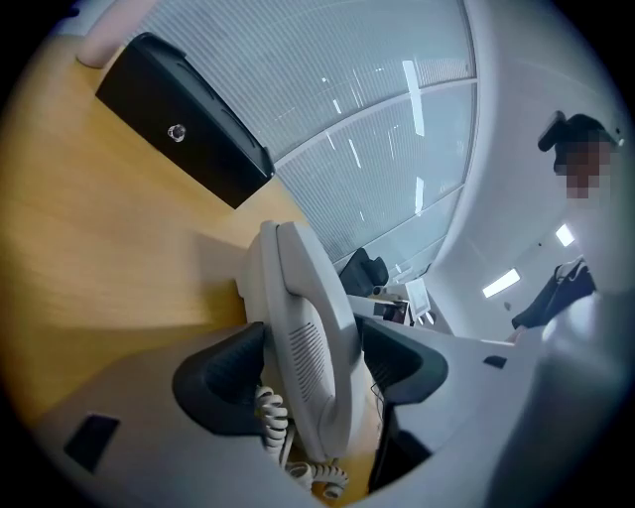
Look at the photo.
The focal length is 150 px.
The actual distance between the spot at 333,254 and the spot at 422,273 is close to 3.3 metres.
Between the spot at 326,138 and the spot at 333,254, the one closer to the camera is the spot at 326,138.
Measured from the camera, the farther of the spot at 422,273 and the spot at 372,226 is the spot at 422,273.
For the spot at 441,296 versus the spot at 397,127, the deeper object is the spot at 441,296.
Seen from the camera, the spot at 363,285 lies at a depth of 1.2 metres.
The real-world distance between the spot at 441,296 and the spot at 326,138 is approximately 4.3 metres.
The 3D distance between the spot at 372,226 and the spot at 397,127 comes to 0.8 metres.
